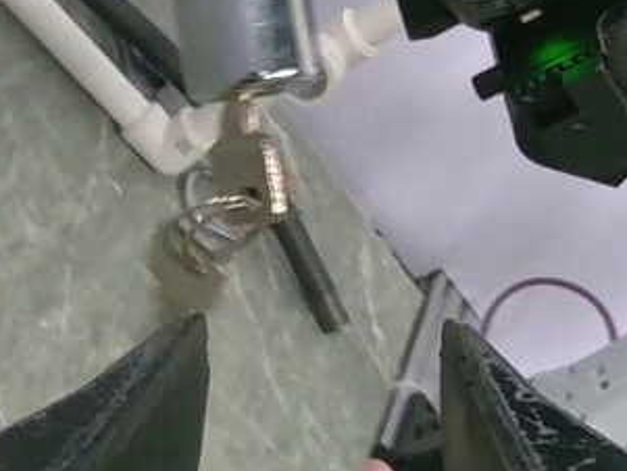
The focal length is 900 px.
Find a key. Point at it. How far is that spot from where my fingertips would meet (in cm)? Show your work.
Where the fingertips would meet: at (323, 334), depth ≈ 14.9 cm
Key: at (248, 169), depth ≈ 16.0 cm
Forward = object depth - fingertip depth = 16.0 - 14.9 = 1.1 cm
Right of the fingertips ≈ -1.4 cm
Down from the fingertips ≈ -2.8 cm
Distance = √(forward² + right² + down²) = √(1.1² + (-1.4)² + (-2.8)²) = 3.3 cm
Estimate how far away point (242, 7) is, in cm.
15.2
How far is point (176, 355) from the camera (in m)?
0.12
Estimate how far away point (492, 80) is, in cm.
32.4
